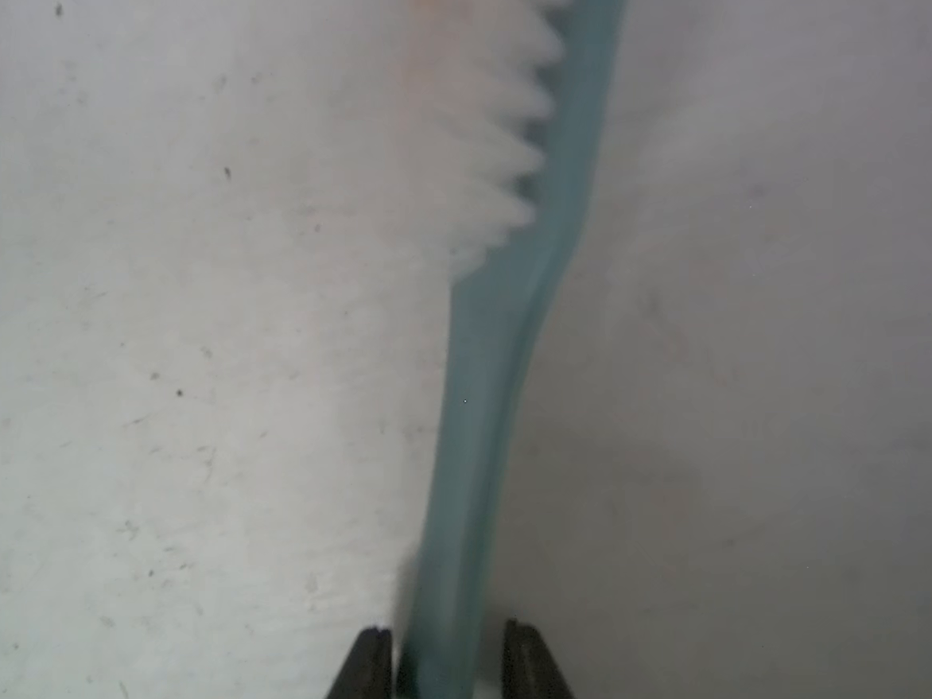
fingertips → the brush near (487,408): 43 millimeters
